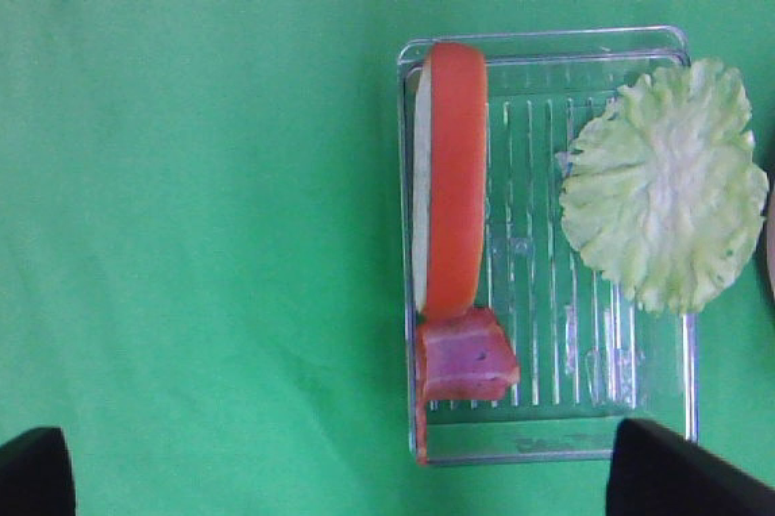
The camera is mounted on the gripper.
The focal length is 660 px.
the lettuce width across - 9.9 cm.
